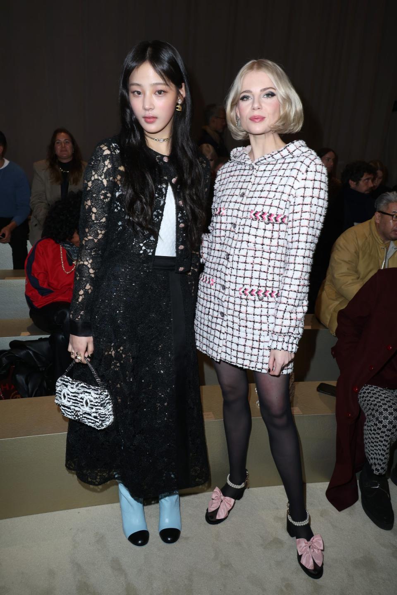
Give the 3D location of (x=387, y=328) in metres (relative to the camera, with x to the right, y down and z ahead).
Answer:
(0.75, 0.12, 1.87)

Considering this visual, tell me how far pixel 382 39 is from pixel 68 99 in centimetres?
552

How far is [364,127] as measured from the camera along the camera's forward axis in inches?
338

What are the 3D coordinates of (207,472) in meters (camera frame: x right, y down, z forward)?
(0.03, 0.65, 1.75)

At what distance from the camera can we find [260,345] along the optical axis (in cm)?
147

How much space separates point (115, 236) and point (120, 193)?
132mm

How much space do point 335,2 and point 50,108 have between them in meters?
4.93

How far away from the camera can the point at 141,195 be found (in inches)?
55.7

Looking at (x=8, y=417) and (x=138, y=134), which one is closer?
(x=138, y=134)

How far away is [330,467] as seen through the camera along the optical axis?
85.8 inches

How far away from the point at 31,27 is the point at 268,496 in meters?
6.83

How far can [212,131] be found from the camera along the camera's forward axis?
14.9 feet

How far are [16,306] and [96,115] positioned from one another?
15.7 feet

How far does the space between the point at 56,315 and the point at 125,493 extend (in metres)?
0.95

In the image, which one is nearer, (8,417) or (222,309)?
(222,309)

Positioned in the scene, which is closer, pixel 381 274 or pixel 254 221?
pixel 254 221

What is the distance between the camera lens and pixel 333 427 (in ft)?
6.87

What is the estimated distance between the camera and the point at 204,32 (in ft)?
23.7

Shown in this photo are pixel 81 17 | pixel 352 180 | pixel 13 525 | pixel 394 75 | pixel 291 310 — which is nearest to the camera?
pixel 291 310

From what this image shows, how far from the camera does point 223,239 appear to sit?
5.01 ft

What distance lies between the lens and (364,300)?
199 cm

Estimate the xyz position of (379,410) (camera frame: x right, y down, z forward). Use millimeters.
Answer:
(722, 450, 1883)

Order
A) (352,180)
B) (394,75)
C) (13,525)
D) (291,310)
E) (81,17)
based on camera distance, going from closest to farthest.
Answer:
1. (291,310)
2. (13,525)
3. (352,180)
4. (81,17)
5. (394,75)
